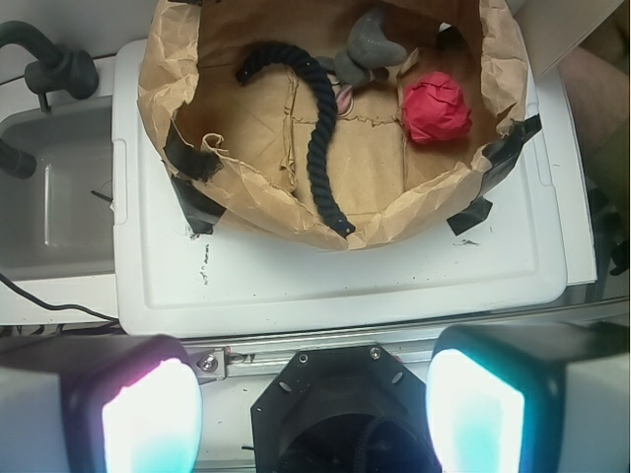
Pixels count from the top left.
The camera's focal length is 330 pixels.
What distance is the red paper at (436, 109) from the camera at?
The red paper at (436, 109) sits about 25.2 cm away.
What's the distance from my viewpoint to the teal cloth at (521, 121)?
I'd need a view that shows the teal cloth, and this one doesn't.
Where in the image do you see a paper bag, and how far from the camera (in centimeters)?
(178, 89), 19.3 cm
